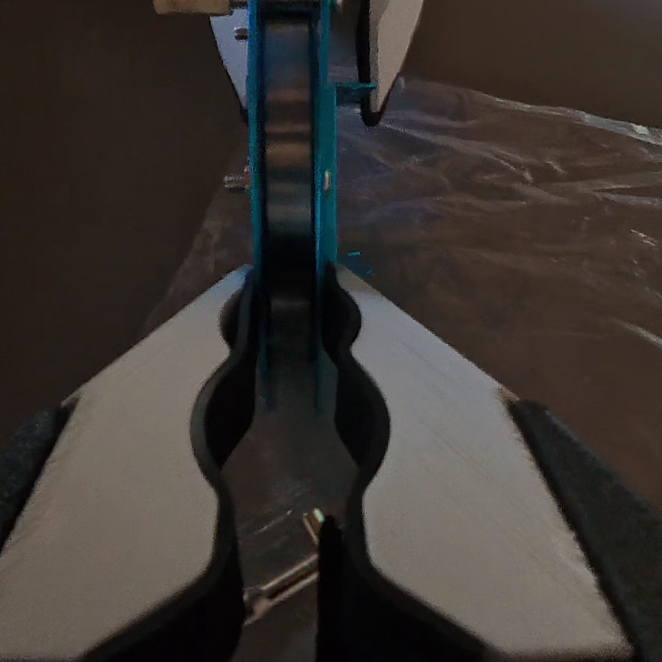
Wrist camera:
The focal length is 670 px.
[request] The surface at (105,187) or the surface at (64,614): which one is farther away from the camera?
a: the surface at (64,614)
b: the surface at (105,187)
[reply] b
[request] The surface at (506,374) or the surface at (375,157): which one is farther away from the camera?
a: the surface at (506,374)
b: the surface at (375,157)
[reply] b
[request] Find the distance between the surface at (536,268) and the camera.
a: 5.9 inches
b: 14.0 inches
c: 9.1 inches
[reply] c
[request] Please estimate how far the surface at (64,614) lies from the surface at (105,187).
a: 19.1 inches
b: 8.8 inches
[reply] b
